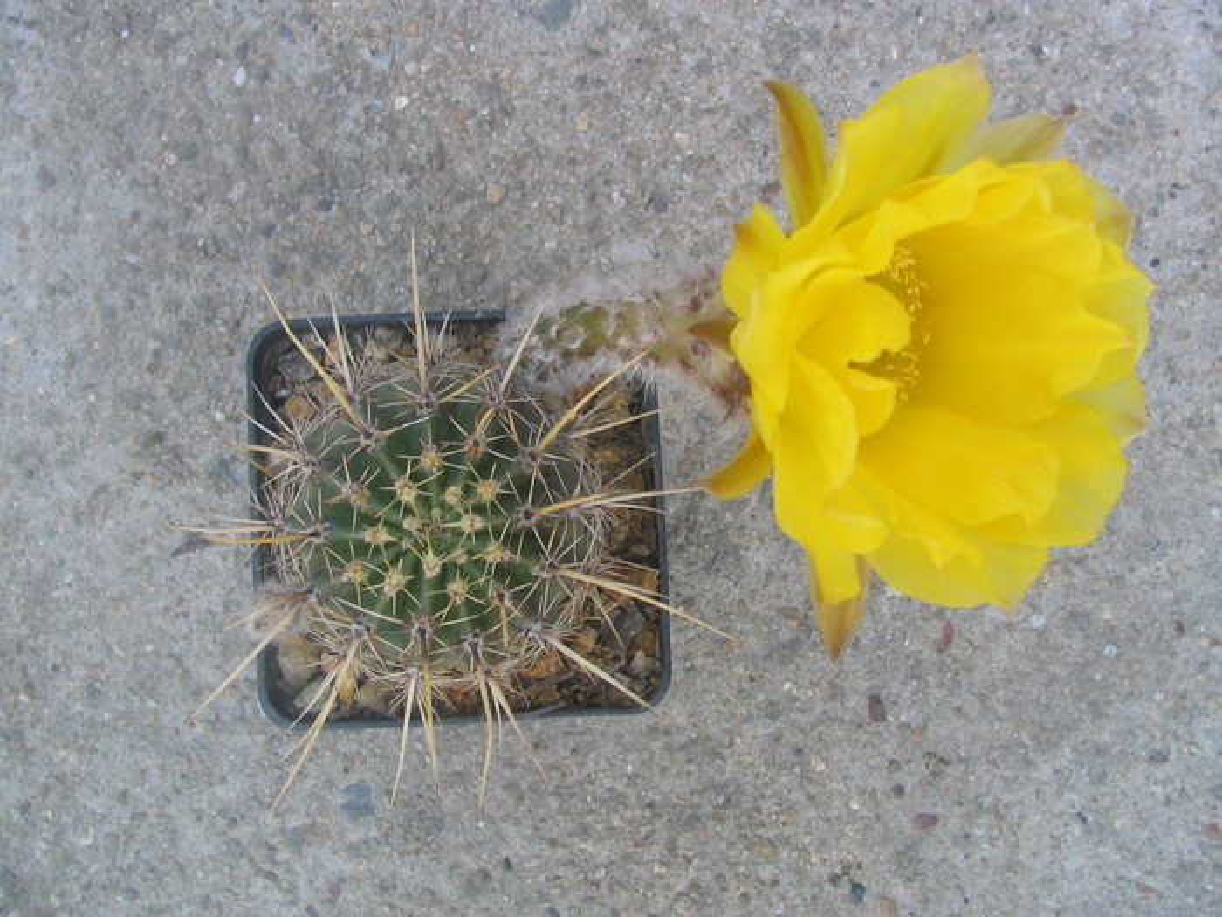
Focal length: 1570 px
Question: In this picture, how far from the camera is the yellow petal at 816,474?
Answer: It's 20.9cm away.

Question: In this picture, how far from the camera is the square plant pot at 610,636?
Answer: It's 30.7cm away.

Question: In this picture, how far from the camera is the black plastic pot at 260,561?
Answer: It's 29.3cm away.

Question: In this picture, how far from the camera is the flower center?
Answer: It's 23.0cm away.

